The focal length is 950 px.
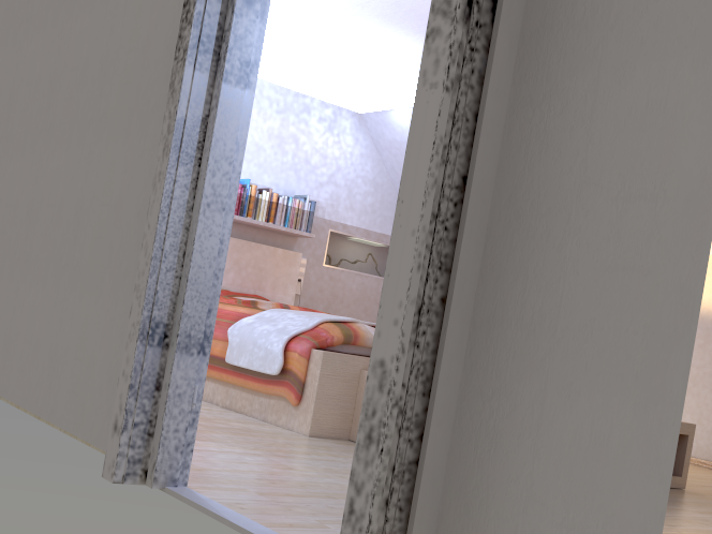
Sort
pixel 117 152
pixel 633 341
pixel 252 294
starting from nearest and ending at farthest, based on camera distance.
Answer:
pixel 633 341
pixel 117 152
pixel 252 294

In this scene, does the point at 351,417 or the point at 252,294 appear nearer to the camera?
the point at 351,417

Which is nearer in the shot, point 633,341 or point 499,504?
point 633,341

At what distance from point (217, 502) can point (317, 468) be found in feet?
2.85

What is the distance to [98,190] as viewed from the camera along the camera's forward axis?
309 cm

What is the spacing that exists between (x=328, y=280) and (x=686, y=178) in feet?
20.7

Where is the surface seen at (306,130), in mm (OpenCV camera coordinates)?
(-389, -1058, 7442)

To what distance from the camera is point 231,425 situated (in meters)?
3.81

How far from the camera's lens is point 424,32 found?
607 centimetres

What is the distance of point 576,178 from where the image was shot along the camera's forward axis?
1.53 m

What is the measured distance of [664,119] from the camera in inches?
56.0

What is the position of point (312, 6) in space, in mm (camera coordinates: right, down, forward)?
(-269, -1592, 5929)

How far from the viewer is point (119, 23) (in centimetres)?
318

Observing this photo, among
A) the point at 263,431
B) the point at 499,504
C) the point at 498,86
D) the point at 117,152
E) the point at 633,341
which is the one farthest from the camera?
the point at 263,431

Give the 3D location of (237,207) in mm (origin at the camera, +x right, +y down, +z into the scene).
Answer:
(-856, -428, 6872)

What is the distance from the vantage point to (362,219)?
7.82m

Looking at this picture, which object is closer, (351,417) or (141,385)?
(141,385)

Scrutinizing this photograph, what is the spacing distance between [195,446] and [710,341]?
4.01m

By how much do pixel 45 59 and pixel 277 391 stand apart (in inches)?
64.6

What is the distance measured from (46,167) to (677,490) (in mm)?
3041

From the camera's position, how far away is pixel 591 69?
1.55 meters

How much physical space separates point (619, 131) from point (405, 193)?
34cm

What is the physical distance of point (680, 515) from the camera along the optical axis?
347 cm
